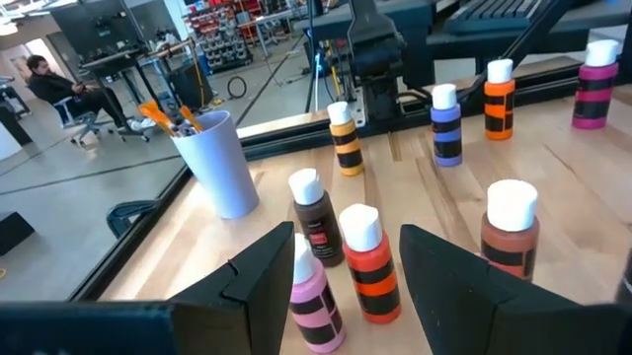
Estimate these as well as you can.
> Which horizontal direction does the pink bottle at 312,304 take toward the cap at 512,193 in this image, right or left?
Right.
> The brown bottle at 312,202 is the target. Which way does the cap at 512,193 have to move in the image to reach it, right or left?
Left.
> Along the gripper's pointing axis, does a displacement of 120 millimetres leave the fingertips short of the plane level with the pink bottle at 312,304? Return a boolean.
False
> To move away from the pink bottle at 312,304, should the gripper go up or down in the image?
Up.
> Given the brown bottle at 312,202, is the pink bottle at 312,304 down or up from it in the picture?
Down.
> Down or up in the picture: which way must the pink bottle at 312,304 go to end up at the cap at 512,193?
Up.
